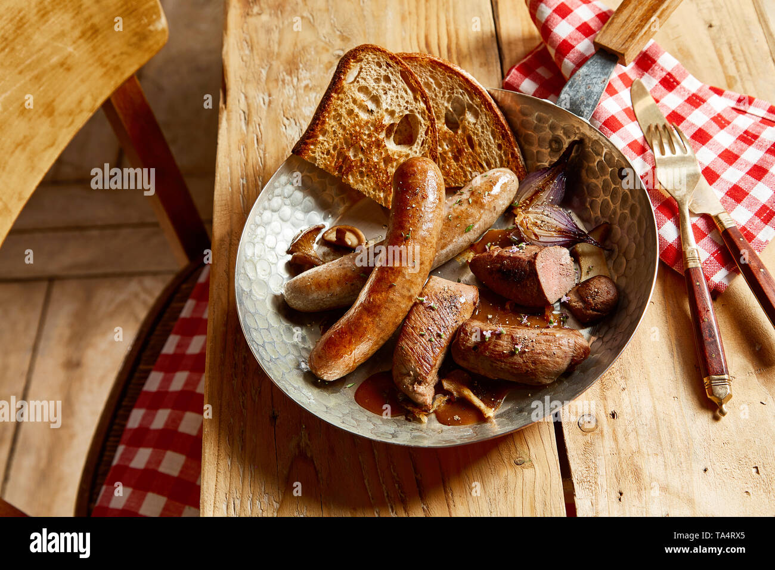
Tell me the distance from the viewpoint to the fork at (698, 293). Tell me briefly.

Looks like 49.2cm.

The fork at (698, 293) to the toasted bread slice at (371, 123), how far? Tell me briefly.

Best guess: 24.9cm.

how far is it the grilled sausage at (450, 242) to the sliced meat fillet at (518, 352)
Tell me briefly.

About 9.3cm apart.

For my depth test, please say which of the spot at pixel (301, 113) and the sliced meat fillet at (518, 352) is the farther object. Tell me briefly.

Farther: the spot at pixel (301, 113)

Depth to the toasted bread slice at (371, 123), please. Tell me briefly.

Close to 56.3cm.

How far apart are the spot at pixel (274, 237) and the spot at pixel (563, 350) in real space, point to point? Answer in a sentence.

It's about 20.8cm.

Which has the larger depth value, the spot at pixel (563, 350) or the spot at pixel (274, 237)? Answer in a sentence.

I think the spot at pixel (274, 237).

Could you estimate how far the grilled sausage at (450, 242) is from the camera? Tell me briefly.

51.1cm from the camera.

